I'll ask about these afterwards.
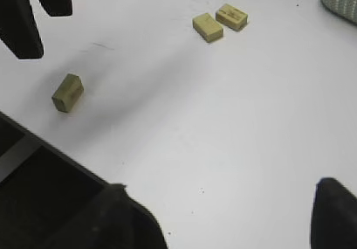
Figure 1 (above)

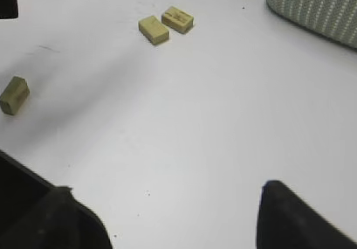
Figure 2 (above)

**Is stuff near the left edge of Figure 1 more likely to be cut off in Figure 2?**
yes

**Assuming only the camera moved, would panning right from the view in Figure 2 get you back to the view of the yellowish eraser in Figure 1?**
no

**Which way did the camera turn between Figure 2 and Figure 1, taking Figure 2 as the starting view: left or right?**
left

